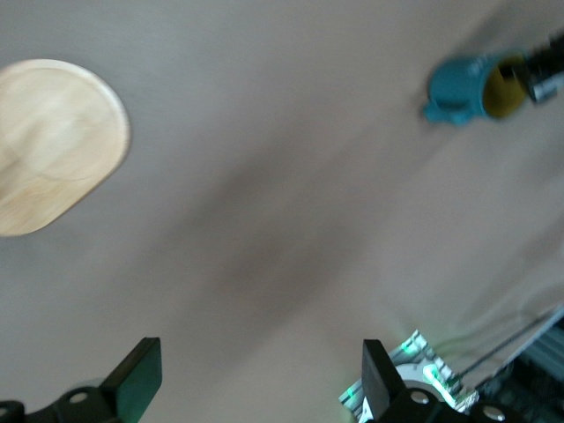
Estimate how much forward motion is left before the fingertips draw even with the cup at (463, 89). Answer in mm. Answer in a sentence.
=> The remaining forward travel before the fingers are even with the cup at (463, 89) is 271 mm.
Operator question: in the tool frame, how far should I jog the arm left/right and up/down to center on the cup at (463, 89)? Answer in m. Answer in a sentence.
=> In the tool frame, pointing the fingers straight at the cup at (463, 89) calls for a shift of 0.229 m right and 0.194 m up.
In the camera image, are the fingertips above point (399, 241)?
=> No.
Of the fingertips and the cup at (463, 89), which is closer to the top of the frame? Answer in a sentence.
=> The cup at (463, 89) is closer to the top edge than the fingertips.
